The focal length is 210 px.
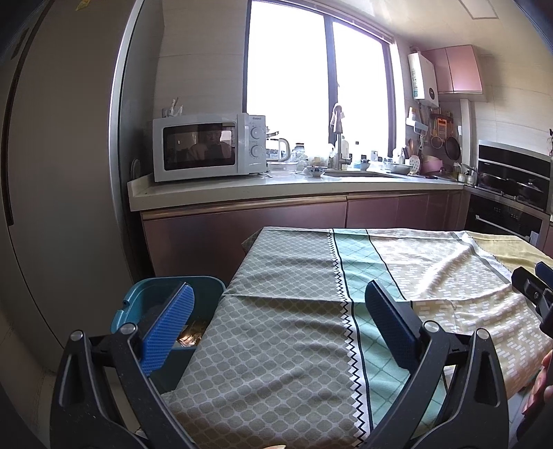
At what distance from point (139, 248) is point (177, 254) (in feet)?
0.434

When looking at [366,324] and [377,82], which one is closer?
[366,324]

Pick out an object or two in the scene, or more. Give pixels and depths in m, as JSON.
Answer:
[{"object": "cloth-covered counter", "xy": [293, 345], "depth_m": 0.189}, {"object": "teal bin", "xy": [138, 300], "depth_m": 0.323}, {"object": "white microwave", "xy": [207, 146], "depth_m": 0.721}]

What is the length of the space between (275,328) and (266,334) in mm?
12

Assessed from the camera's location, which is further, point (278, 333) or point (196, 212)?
point (196, 212)

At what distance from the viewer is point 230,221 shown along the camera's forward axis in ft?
2.063

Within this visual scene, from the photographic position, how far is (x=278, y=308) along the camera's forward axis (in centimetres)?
24.2

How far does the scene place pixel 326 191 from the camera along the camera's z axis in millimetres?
731

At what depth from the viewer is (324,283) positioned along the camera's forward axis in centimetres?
29.6

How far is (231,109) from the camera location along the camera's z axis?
1026 millimetres

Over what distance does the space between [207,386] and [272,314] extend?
11.8 cm

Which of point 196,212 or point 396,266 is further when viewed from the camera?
point 196,212

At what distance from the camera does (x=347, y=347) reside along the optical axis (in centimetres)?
18.2

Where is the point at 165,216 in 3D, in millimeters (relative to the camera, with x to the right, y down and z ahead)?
(-327, -20, 551)

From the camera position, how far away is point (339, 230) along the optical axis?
48.4 centimetres

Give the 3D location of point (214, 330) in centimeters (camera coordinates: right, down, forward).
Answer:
(-7.0, 11.6, 20.2)

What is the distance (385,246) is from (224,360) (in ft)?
1.244

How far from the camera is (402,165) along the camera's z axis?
4.623 ft
